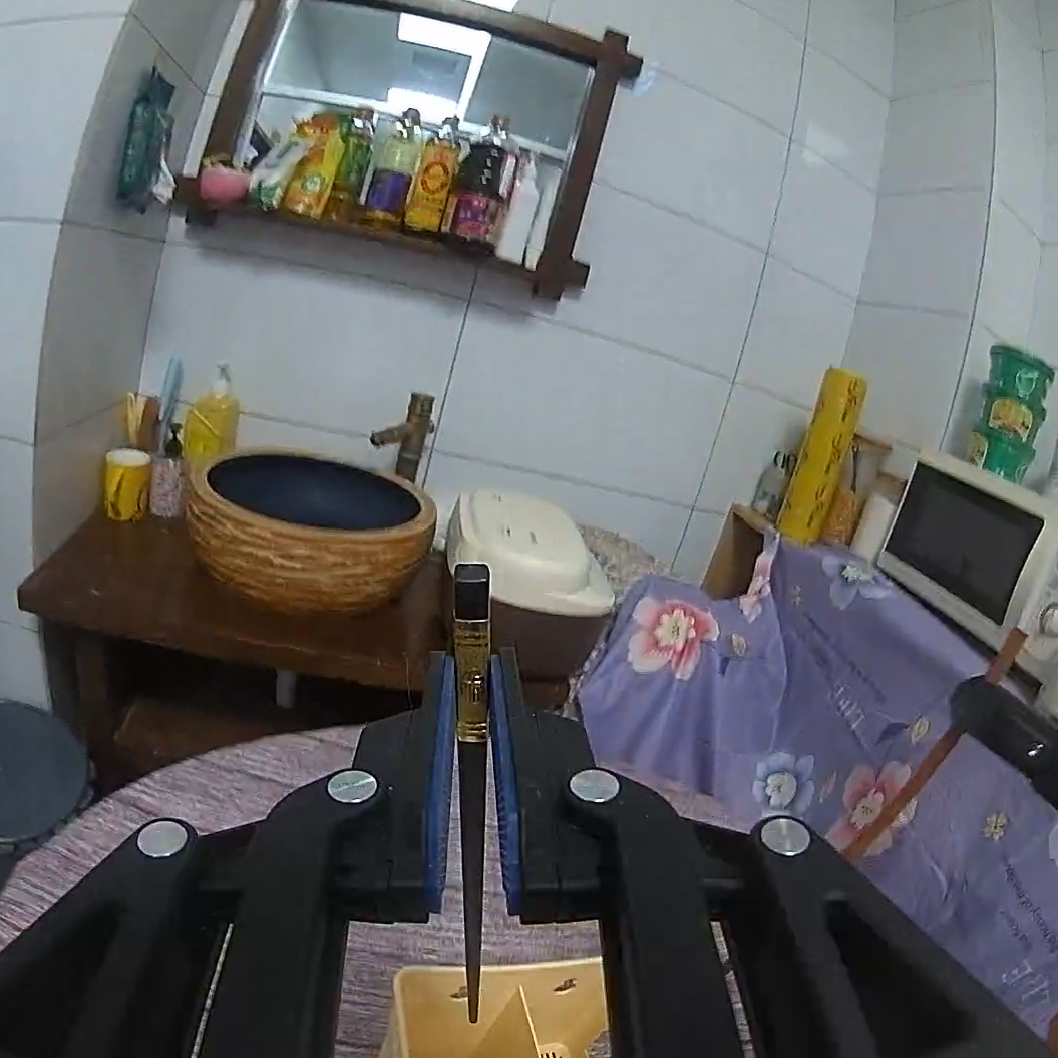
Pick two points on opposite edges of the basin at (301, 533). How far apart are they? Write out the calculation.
Real size ≈ 33.3 cm
Edges: (186, 507), (419, 560)
Apparent size = √((419 - 186)² + (560 - 507)²) = 239 px
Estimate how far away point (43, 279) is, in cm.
60.6
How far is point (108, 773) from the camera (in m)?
0.802
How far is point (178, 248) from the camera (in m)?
0.975
